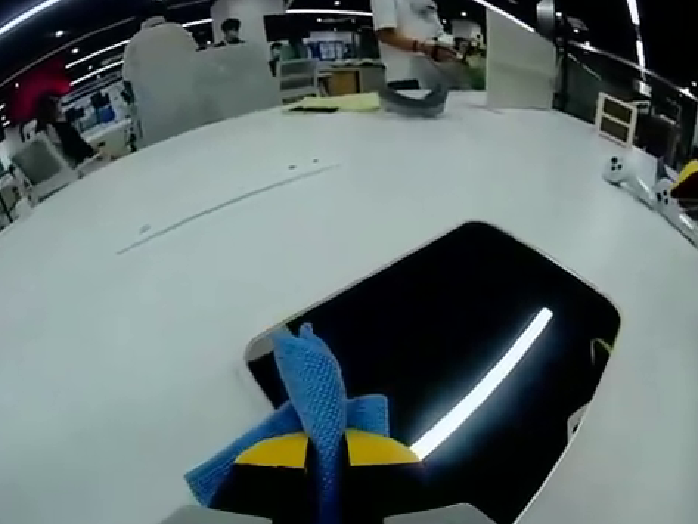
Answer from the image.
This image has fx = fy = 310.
estimated depth of the spot at pixel (123, 338): 17.2 cm
distance from camera to the spot at pixel (334, 285): 20.9 cm
depth diff the spot at pixel (347, 90) - the spot at pixel (192, 455): 402.0 cm
nearest to cam (the spot at pixel (201, 291)|the spot at pixel (471, 388)): the spot at pixel (471, 388)
measured distance the spot at pixel (123, 338) to the spot at pixel (68, 402): 6.4 cm
range the spot at pixel (192, 455) to the spot at pixel (334, 285): 13.7 cm
3D distance between the spot at pixel (347, 90) and the spot at pixel (471, 388): 477.0 cm
camera-to-spot at pixel (68, 402) distance: 12.6 cm
